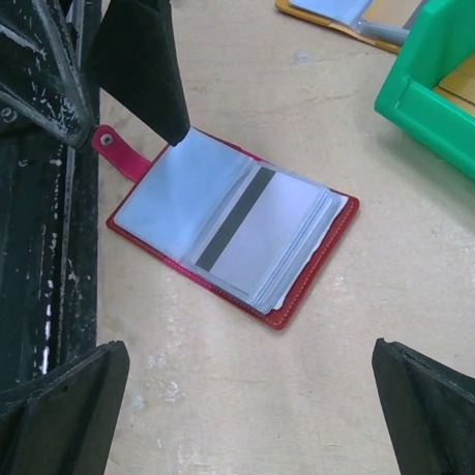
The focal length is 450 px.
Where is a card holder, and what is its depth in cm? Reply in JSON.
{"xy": [231, 170], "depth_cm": 32.8}
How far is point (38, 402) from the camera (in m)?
0.089
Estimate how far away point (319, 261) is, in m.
0.291
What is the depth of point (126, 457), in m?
0.276
